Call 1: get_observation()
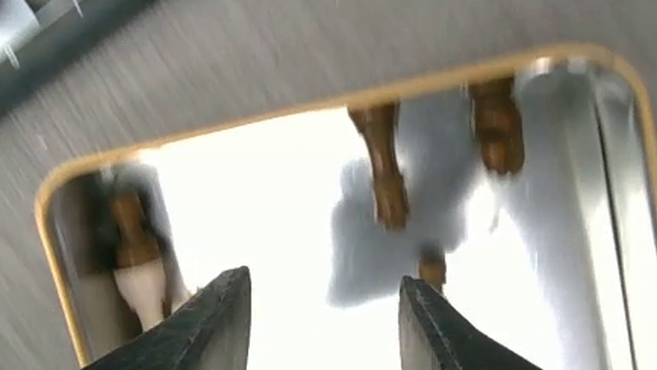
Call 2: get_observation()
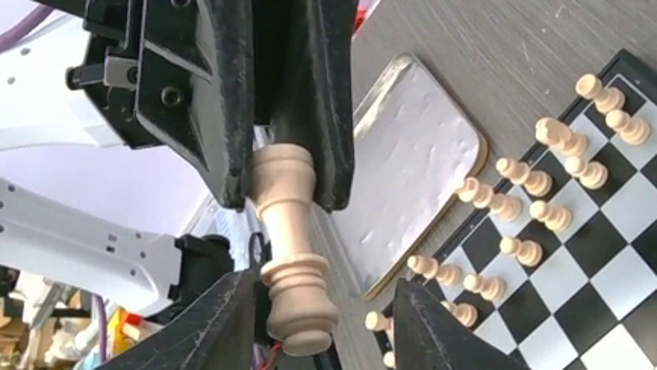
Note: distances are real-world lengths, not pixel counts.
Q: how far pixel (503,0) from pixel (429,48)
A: 0.090 m
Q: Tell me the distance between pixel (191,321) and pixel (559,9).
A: 0.466 m
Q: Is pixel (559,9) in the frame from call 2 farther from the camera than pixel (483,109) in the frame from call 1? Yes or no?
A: yes
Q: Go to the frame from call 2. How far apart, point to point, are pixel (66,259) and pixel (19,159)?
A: 0.393 m
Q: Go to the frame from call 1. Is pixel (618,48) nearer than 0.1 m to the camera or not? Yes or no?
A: no
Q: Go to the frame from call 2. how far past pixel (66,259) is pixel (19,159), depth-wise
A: 0.331 m
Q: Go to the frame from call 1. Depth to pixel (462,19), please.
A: 0.234 m
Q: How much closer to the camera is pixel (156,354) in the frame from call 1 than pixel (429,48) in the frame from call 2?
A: 0.531 m
